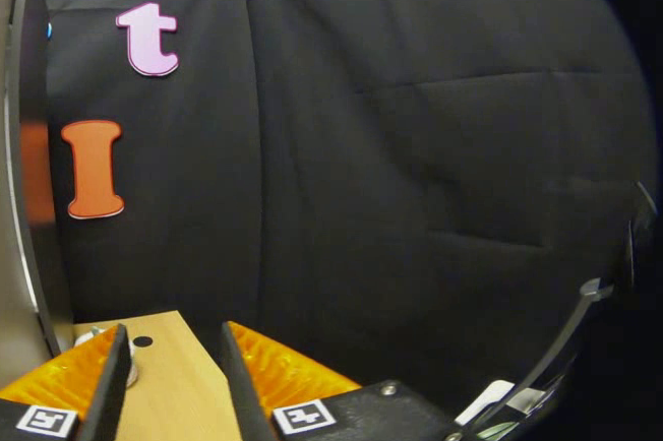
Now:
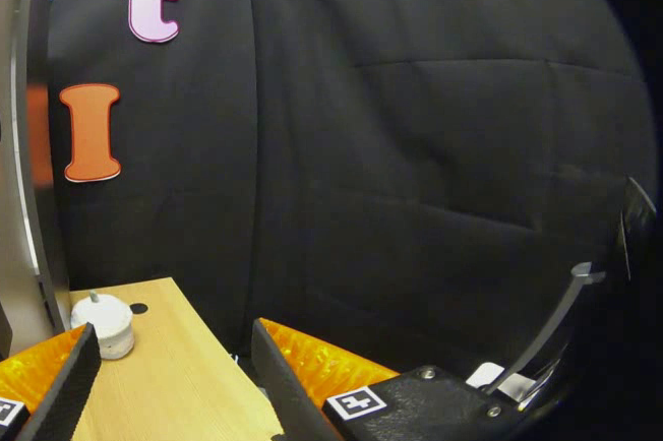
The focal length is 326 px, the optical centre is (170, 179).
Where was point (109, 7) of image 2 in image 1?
[108, 40]
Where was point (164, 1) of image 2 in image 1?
[163, 33]
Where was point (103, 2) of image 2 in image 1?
[102, 35]
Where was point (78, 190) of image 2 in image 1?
[82, 227]
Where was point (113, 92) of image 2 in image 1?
[114, 128]
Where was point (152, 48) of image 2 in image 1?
[152, 82]
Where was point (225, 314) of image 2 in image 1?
hidden
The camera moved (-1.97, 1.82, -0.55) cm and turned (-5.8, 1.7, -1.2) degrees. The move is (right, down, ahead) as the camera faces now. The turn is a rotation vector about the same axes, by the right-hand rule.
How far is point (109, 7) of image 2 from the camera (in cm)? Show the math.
In image 1: (108, 40)
Lens distortion: too large to triangulate
Depth ~ 89.4 cm
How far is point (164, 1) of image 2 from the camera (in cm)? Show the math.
In image 1: (163, 33)
Lens distortion: too large to triangulate
Depth ~ 94.5 cm
